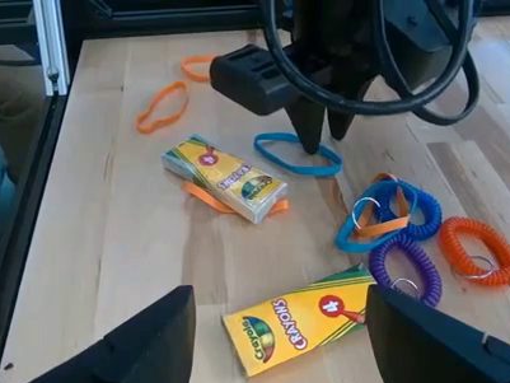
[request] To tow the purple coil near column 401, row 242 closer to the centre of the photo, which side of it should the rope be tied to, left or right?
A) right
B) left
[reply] B) left
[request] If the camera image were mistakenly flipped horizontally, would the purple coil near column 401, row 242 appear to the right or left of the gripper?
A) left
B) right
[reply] A) left
